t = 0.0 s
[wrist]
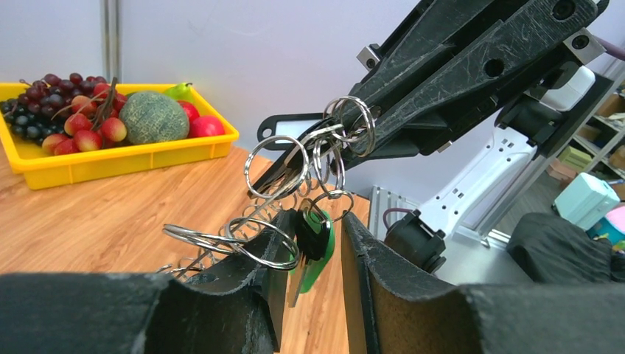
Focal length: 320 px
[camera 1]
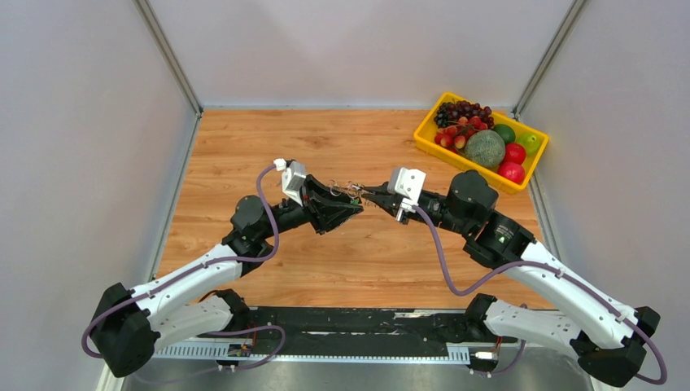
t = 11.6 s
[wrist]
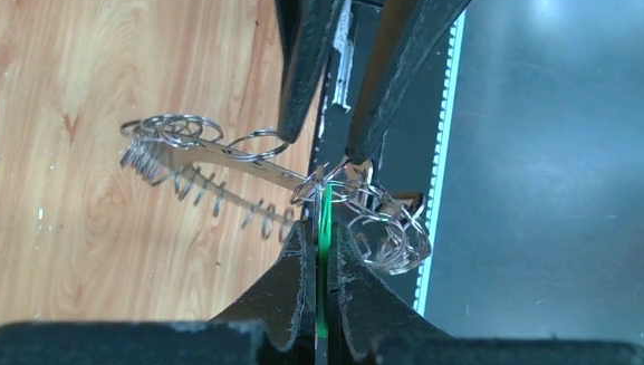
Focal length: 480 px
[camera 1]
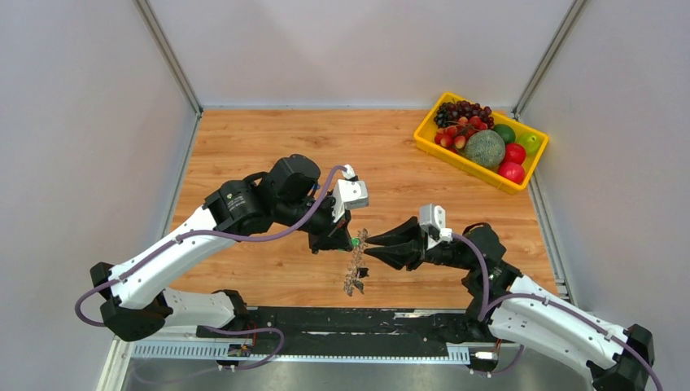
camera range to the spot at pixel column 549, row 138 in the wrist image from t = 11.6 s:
501 mm
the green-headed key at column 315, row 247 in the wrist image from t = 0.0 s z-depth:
125 mm
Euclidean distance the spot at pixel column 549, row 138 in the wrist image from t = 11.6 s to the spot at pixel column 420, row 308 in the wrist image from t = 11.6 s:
224 mm
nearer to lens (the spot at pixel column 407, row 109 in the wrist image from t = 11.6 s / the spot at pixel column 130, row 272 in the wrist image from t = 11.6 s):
the spot at pixel column 130, row 272 in the wrist image from t = 11.6 s
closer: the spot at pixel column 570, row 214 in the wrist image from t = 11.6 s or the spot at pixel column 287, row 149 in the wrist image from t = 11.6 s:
the spot at pixel column 287, row 149 in the wrist image from t = 11.6 s
